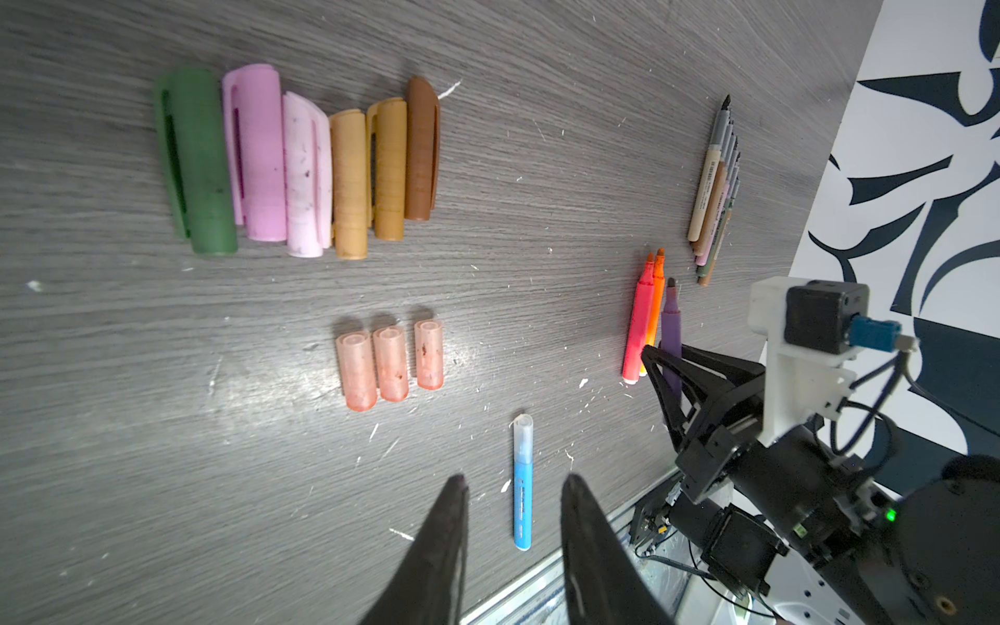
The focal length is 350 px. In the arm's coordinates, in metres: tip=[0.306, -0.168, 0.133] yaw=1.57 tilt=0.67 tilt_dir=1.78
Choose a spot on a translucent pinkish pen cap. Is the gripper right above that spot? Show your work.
Translucent pinkish pen cap: at (355, 359)
Going straight down, the gripper lands at: (376, 347)
Offset right in the image: about -0.011 m
Offset up in the image: about -0.002 m
Image right, in the arm's axes = (cos(yaw), sin(yaw)) = (cos(1.57), sin(1.57)) = (0.001, 1.000)
Image up, in the arm's axes = (-sin(yaw), cos(yaw)) = (-1.000, 0.001)
Move = offset right * image right + offset up * image up = -0.011 * (0.001, 1.000) + (-0.002) * (-1.000, 0.001) = (0.002, -0.011) m
Goal = tip + move = (0.306, -0.168) + (0.002, -0.011) = (0.308, -0.179) m
Distance to move = sqrt(0.002^2 + (-0.011)^2) = 0.011 m
Lined up (within 0.02 m)? 0.011 < 0.02, so yes
